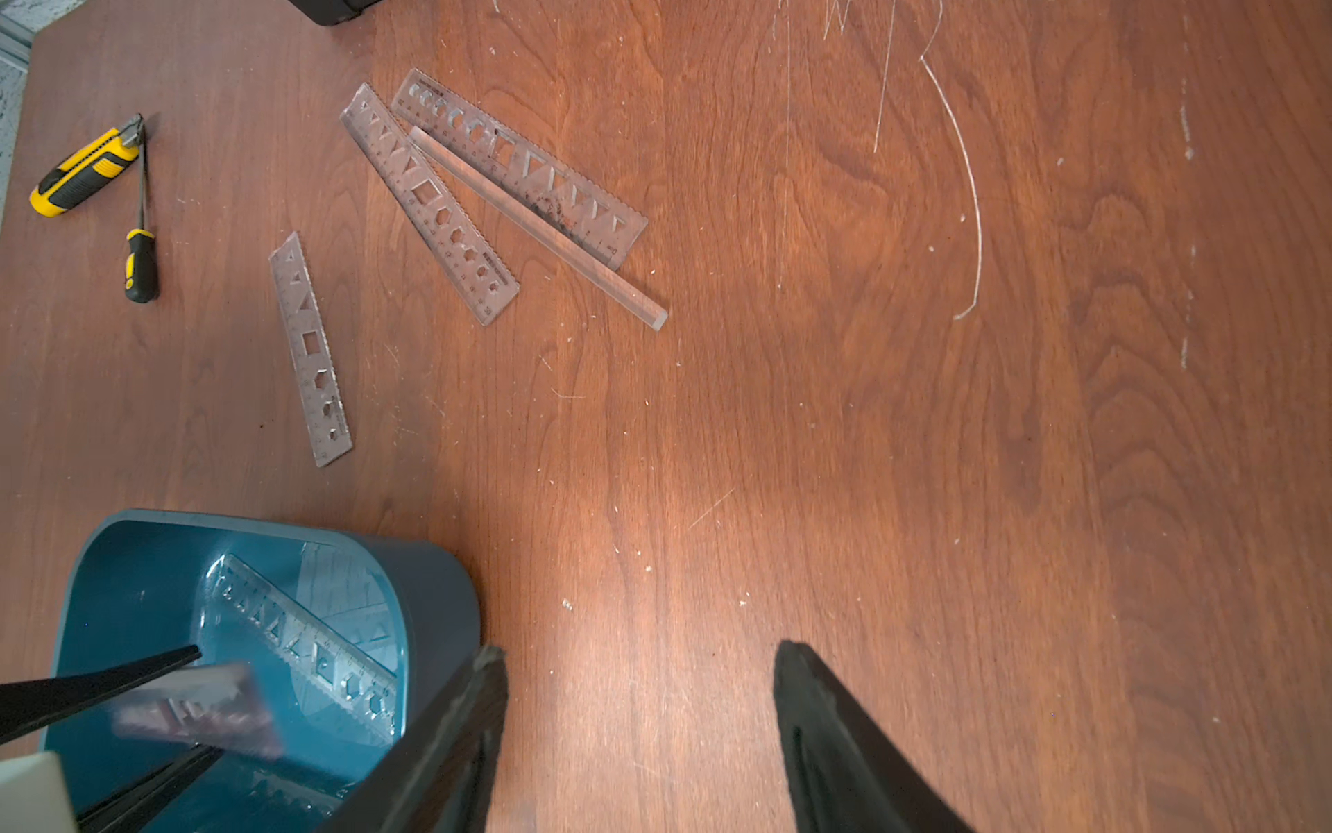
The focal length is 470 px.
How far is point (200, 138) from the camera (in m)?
0.375
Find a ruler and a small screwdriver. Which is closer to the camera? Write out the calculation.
Ruler: at (548, 186), depth ≈ 26.4 cm
Small screwdriver: at (141, 264), depth ≈ 36.2 cm
Compare the depths: 26.4 < 36.2
Closer to the camera: ruler
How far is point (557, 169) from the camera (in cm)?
26.3
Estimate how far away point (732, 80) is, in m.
0.239
